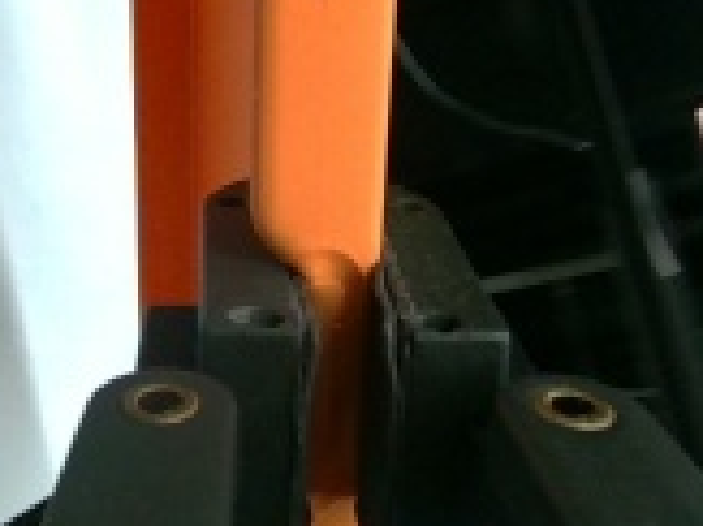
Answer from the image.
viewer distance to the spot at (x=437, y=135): 1477 millimetres.
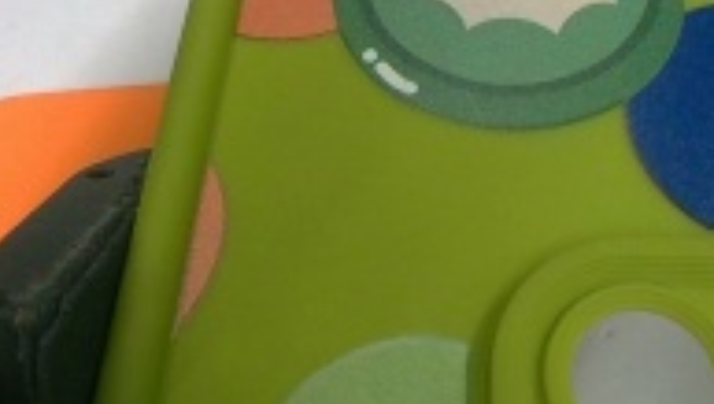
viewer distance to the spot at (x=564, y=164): 81 millimetres.
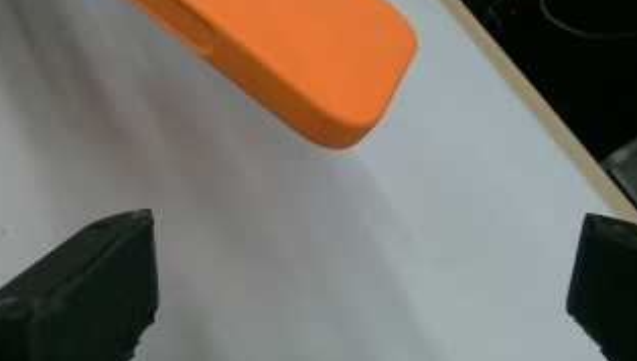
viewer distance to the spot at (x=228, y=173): 197 millimetres.
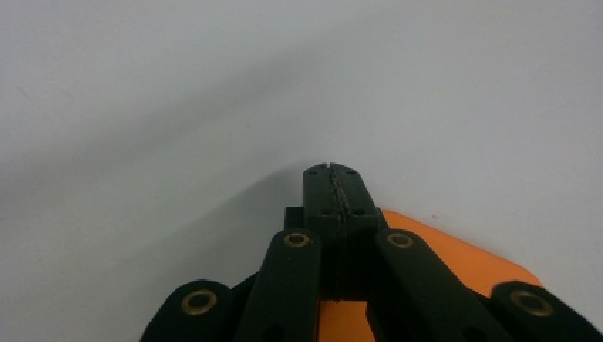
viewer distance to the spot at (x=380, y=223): 82 millimetres.
